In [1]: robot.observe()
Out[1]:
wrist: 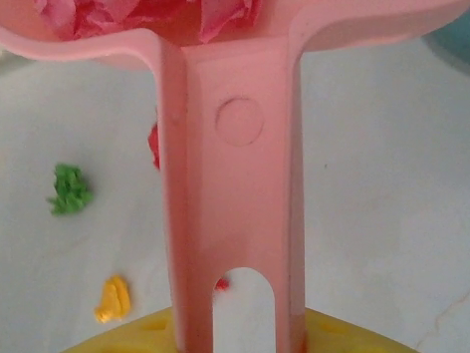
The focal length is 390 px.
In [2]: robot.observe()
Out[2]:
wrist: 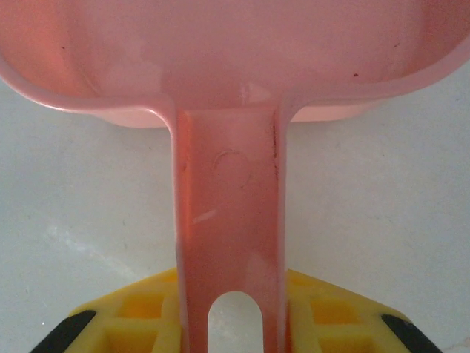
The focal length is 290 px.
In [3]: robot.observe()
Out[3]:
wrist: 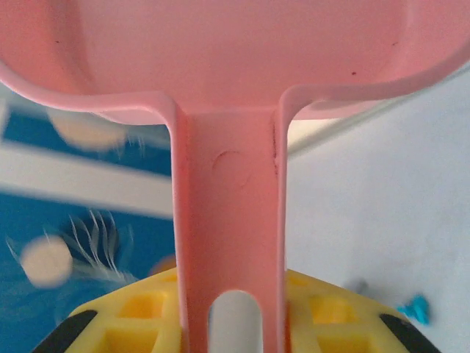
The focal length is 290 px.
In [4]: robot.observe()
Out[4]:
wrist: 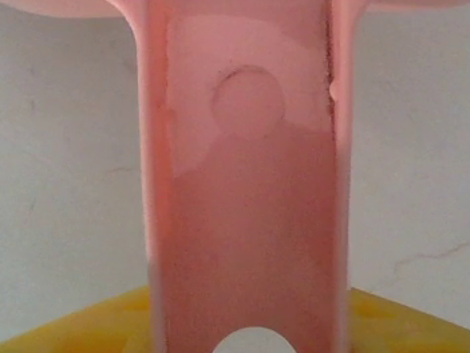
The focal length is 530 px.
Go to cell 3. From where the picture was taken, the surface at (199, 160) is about 70mm away.
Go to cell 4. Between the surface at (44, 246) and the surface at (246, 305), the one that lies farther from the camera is the surface at (44, 246).
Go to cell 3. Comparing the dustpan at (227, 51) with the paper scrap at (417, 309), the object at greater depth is the paper scrap.
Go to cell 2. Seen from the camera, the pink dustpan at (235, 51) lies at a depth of 106mm.
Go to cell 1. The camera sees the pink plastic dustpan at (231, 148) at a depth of 76mm.
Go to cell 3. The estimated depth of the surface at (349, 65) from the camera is 104mm.
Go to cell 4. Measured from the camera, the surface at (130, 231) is 147mm away.
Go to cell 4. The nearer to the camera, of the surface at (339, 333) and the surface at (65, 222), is the surface at (339, 333).
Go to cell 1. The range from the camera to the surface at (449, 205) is 349mm.
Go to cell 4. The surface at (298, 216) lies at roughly 70mm from the camera.
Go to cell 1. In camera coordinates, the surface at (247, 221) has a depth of 76mm.
